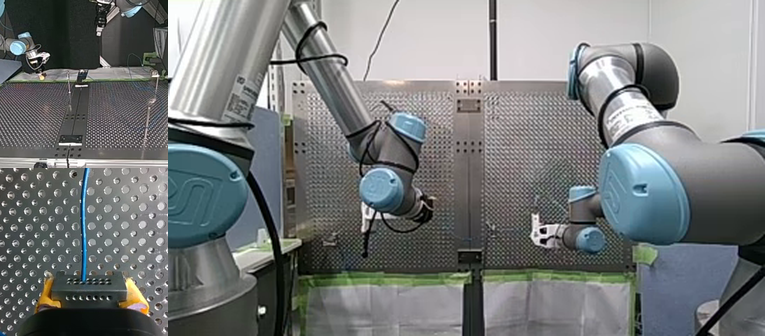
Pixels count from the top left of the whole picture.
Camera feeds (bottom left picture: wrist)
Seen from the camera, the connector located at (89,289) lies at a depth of 10.9 cm.
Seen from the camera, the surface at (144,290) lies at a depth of 26.0 cm.
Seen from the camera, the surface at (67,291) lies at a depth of 11.0 cm.
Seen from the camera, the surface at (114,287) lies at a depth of 11.0 cm.
